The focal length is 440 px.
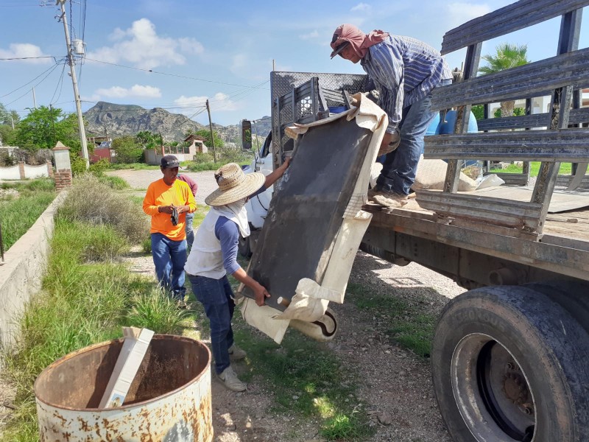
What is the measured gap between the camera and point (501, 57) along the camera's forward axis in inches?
899

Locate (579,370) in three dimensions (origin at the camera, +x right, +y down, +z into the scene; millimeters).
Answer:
(1179, 616, 1829)

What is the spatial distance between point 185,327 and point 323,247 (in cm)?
244

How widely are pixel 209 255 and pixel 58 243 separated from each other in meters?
4.32

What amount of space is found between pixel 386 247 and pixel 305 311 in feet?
4.64

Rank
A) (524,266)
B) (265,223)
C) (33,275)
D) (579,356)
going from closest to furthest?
1. (579,356)
2. (524,266)
3. (265,223)
4. (33,275)

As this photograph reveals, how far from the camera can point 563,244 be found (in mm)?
1900

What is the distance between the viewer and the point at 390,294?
5379 millimetres

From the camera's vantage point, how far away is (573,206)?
2865mm

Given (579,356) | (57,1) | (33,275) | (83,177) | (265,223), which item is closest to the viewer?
(579,356)

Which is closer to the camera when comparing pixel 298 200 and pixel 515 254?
pixel 515 254

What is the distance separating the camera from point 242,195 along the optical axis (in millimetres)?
3148

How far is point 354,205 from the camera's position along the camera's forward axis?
2.69 metres

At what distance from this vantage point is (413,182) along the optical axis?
364 centimetres

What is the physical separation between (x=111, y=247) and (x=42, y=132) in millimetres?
37448

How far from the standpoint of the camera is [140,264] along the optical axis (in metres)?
7.15

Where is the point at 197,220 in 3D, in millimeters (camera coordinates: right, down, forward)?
(-2331, -9, 10656)

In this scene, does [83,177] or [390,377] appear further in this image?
[83,177]

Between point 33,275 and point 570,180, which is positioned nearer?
point 570,180

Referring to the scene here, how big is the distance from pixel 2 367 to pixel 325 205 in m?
2.55

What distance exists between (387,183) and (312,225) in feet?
3.33

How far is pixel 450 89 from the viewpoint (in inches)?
99.0

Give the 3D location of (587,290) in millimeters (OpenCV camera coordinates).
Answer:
(1384, 329, 2094)
